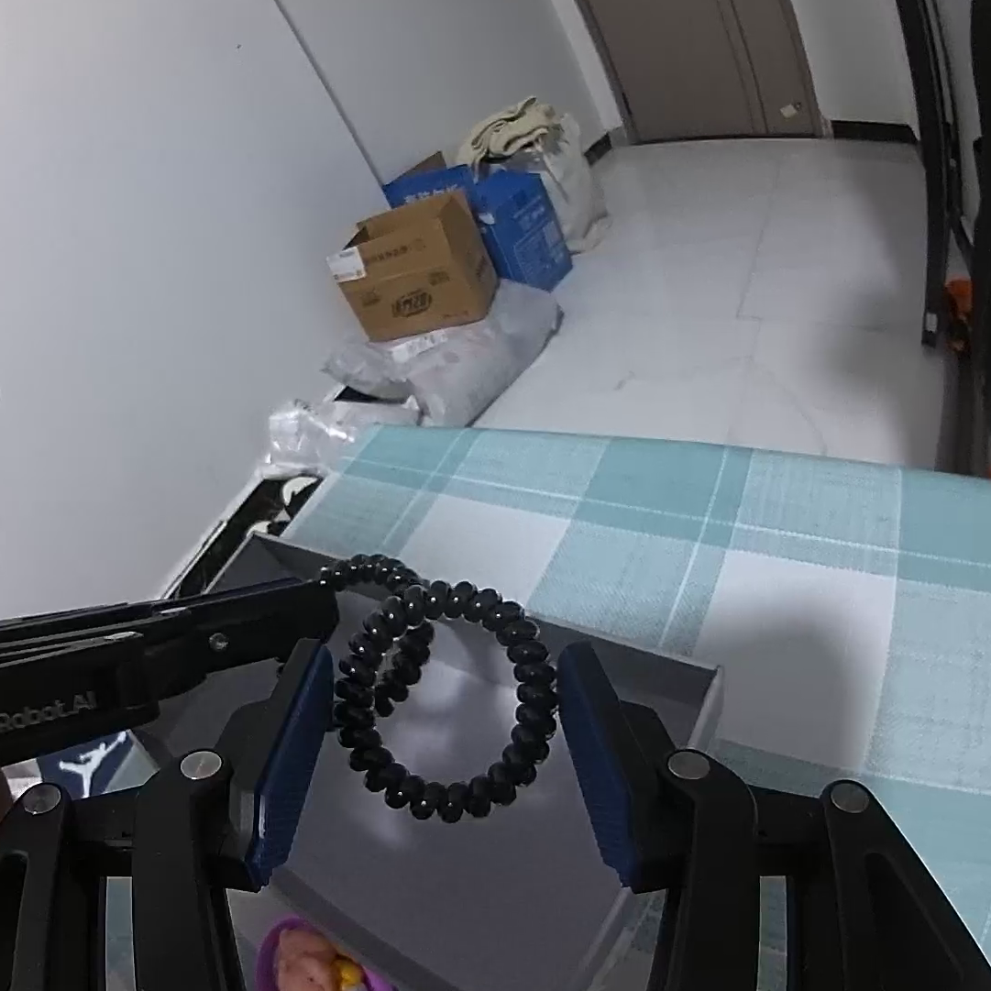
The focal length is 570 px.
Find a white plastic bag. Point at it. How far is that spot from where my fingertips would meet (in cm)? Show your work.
Where the fingertips would meet: pixel (450, 662), depth ≈ 12.9 cm
White plastic bag: pixel (457, 368), depth ≈ 98.9 cm
Ahead = object depth - fingertip depth = 98.9 - 12.9 = 86.0 cm
Right of the fingertips ≈ 2.1 cm
Down from the fingertips ≈ -28.3 cm
Total distance = √(ahead² + right² + down²) = √(86.0² + 2.1² + (-28.3)²) = 90.6 cm
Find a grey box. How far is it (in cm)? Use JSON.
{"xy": [499, 919], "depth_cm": 13.9}
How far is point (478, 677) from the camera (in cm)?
18.6
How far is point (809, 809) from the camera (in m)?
0.062
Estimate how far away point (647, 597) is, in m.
0.203
